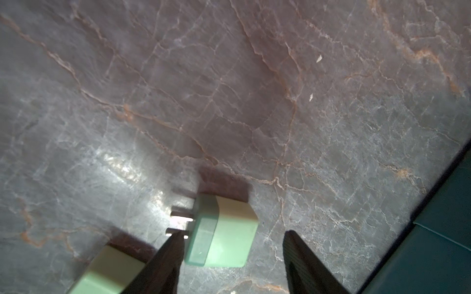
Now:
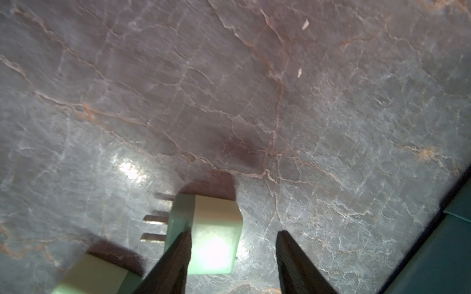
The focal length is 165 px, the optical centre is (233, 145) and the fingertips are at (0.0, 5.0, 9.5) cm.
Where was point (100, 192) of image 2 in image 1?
[128, 187]
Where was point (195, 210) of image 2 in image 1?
[220, 209]
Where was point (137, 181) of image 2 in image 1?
[163, 179]
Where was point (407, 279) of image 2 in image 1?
[382, 280]
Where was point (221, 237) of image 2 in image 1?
[240, 234]
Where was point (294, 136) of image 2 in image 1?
[302, 150]
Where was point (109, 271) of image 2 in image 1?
[129, 263]
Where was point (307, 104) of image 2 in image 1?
[315, 124]
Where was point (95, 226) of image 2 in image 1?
[119, 219]
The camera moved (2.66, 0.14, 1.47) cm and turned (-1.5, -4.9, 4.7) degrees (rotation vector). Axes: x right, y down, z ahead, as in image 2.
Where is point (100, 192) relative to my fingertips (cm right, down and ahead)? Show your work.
Same point in image 1: (128, 187)
Lens distortion: small
Without the rotation = (128, 187) rotated by (1.5, 4.9, -4.7) degrees = (151, 188)
Disparity in x = 151 - 100 = 51 px
Pixels from centre = 151 - 233 = -82 px
Depth = (focal length * move right - pixels from centre * move ahead) / disparity = (165 * 2.66 - (-82) * 1.47) / 51 = (438.9 - (-120.54)) / 51 = 559.44 / 51 = 11.0 cm
Right of the camera ≈ -8.9 cm
Down from the camera ≈ 2.9 cm
Offset = (right, down, depth) - fingertips = (-8.9, 2.9, 11.0) - (0.0, 5.0, 9.5) = (-8.9, -2.1, 1.5) cm
Between the fingers? no
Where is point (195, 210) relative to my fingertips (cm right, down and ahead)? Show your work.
Same point in image 1: (220, 209)
Lens distortion: small
Without the rotation = (220, 209) rotated by (1.5, 4.9, -4.7) degrees = (239, 204)
Disparity in x = 239 - 195 = 44 px
Pixels from centre = 239 - 233 = 6 px
Depth = (focal length * move right - pixels from centre * move ahead) / disparity = (165 * 2.66 - 6 * 1.47) / 44 = (438.9 - 8.82) / 44 = 430.08 / 44 = 9.8 cm
Right of the camera ≈ -2.3 cm
Down from the camera ≈ 3.6 cm
Offset = (right, down, depth) - fingertips = (-2.3, 3.6, 9.8) - (0.0, 5.0, 9.5) = (-2.3, -1.4, 0.3) cm
Between the fingers? maybe
